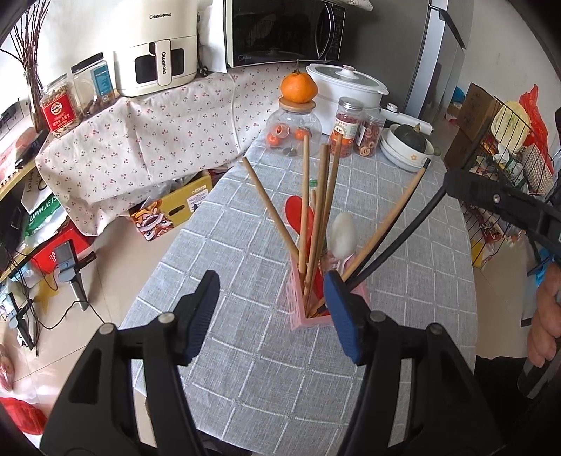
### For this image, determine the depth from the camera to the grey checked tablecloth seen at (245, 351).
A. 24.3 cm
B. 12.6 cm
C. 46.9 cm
A

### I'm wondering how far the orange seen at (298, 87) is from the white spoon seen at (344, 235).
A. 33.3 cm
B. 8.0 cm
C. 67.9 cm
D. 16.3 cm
A

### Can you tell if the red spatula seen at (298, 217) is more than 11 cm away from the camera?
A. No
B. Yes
B

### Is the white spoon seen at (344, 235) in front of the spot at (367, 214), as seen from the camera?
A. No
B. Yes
B

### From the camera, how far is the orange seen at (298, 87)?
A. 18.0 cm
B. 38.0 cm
B

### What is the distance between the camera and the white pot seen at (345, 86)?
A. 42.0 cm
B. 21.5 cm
A

